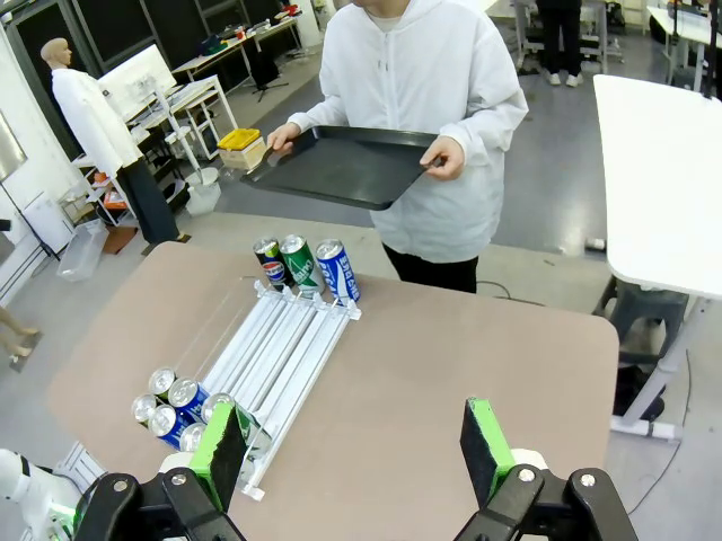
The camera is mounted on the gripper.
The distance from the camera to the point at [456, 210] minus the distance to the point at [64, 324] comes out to -1.58 m.
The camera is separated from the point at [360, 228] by 2.32 m.
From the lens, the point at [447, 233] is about 0.92 m away.
